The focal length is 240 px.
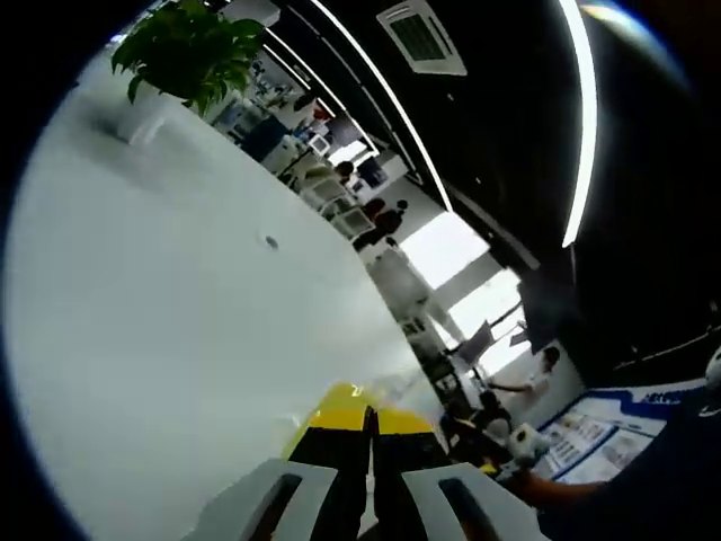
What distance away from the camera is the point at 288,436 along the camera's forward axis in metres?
0.243

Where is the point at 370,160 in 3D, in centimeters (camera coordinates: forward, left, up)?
(316.2, 4.7, 196.4)

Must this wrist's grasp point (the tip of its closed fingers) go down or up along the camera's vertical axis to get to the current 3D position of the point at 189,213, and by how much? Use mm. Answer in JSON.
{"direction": "up", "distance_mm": 189}

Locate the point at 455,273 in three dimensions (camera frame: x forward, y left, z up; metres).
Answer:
(4.904, -1.774, 0.413)

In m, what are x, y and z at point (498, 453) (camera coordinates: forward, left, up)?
(0.340, -0.246, -0.316)

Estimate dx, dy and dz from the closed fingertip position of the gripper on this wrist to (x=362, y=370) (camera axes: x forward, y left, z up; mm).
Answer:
(393, 22, -124)

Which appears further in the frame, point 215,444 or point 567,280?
point 567,280

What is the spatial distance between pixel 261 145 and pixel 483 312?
4615 millimetres

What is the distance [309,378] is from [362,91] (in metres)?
5.736

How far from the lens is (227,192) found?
466 millimetres

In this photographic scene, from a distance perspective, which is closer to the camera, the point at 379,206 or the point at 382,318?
the point at 382,318

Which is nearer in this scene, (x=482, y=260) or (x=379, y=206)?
(x=379, y=206)

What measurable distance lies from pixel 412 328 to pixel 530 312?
1.643 m

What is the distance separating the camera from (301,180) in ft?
7.898

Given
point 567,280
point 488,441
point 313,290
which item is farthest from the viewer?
point 567,280

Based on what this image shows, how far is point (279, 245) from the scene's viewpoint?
56.1 cm

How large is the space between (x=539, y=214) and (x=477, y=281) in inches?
87.37

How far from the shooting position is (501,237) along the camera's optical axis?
382.9cm

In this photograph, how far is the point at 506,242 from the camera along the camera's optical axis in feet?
12.420

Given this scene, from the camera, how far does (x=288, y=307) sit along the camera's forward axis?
1.425 feet

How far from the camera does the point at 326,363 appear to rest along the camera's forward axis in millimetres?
420

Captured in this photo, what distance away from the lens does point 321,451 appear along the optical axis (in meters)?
0.068

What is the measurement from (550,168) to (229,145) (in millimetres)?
2807

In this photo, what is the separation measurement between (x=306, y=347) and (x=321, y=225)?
29.53 inches

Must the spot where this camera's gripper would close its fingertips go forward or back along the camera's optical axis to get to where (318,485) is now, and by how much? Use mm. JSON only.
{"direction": "back", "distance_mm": 76}

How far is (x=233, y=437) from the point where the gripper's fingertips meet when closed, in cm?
18.0

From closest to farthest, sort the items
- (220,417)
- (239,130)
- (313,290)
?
(220,417), (313,290), (239,130)
